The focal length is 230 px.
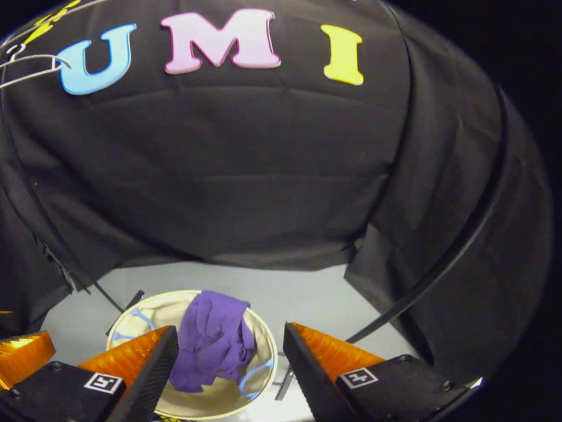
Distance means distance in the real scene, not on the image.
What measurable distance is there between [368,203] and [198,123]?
84.3cm

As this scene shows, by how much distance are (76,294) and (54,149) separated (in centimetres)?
94.5

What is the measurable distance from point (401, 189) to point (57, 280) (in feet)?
5.94

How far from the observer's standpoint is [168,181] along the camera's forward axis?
2.305 ft

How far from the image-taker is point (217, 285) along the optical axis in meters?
0.96

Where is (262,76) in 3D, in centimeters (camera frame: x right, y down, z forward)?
(-2.2, -46.2, 54.7)

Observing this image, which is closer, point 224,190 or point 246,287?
point 224,190

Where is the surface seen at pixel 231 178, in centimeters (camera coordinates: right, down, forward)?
(-17.5, -13.2, 76.6)

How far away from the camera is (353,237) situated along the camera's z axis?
119.6 centimetres

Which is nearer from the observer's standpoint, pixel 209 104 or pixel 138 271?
pixel 209 104

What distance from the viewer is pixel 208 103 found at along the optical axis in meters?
0.57

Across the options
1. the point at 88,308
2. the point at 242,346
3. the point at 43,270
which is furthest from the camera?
the point at 88,308

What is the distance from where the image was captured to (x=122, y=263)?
887 mm

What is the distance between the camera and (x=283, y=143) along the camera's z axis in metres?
0.72

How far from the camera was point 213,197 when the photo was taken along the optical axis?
0.80 m

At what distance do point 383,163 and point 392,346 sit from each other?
102.0cm

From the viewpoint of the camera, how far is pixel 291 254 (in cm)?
112.4
